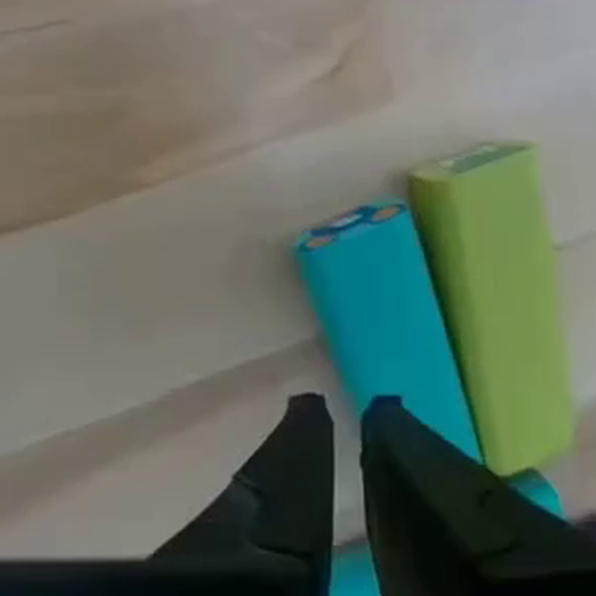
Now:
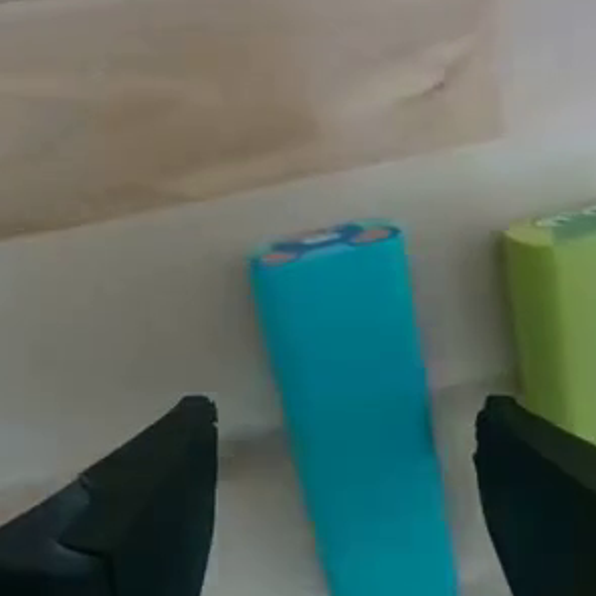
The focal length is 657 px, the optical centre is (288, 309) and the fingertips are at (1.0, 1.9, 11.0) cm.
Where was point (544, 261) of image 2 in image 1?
[444, 194]
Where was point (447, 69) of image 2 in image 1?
[342, 53]
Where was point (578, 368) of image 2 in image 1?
[481, 280]
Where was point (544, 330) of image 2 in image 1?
[451, 250]
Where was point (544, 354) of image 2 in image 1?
[453, 272]
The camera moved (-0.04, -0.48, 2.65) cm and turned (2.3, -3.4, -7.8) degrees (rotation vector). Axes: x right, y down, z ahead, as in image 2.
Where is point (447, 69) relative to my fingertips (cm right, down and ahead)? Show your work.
Match in image 1: (342, 53)
Lens distortion: small
Corrected for the turn = (342, 53) rotated by (-2.3, 3.4, 7.8) degrees = (413, 93)
Disparity in x = 413 - 447 = -34 px
Pixels from centre = 413 - 288 = 125 px
Depth = (focal length * move right - pixels from centre * move ahead) / disparity = (657 * (-0.04) - 125 * 2.65) / (-34) = (-26.28 - 331.25) / (-34) = -357.53 / (-34) = 10.5 cm
Right of the camera = (x - centre x) * depth / focal length = (447 - 288) * 10.5 / 657 = 2.5 cm
Down from the camera = (y - centre y) * depth / focal length = (69 - 309) * 10.5 / 657 = -3.8 cm
Offset = (right, down, depth) - fingertips = (2.5, -3.8, 10.5) - (1.0, 1.9, 11.0) = (1.5, -5.7, -0.5) cm
Between the fingers? no
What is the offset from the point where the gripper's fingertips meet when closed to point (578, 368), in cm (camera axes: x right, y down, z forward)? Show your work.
Match in image 1: (481, 280)
Lens distortion: small
Corrected for the turn = (481, 280) rotated by (-2.3, 3.4, 7.8) degrees = (524, 336)
Disparity in x = 524 - 578 = -54 px
Pixels from centre = 524 - 288 = 236 px
Depth = (focal length * move right - pixels from centre * move ahead) / disparity = (657 * (-0.04) - 236 * 2.65) / (-54) = (-26.28 - 625.4) / (-54) = -651.68 / (-54) = 12.1 cm
Right of the camera = (x - centre x) * depth / focal length = (578 - 288) * 12.1 / 657 = 5.3 cm
Down from the camera = (y - centre y) * depth / focal length = (368 - 309) * 12.1 / 657 = 1.1 cm
Offset = (right, down, depth) - fingertips = (5.3, 1.1, 12.1) - (1.0, 1.9, 11.0) = (4.3, -0.8, 1.1) cm
Between the fingers? maybe
